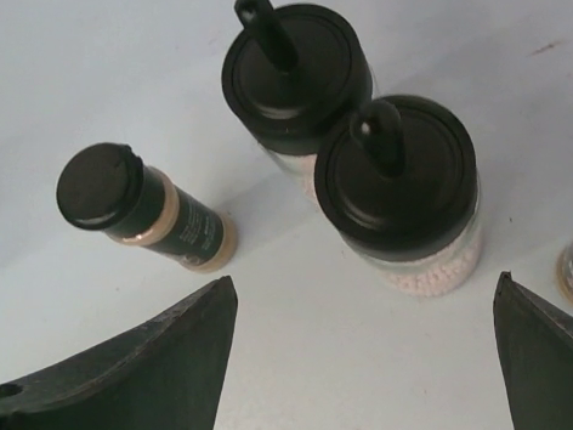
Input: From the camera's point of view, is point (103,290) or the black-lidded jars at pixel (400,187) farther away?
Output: Point (103,290).
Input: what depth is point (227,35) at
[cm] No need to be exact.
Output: Approximately 38cm.
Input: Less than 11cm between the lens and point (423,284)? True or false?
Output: False.
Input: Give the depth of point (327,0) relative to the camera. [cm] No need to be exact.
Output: Approximately 36cm.
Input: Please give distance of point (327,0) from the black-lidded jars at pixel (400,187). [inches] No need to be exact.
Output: Approximately 9in.
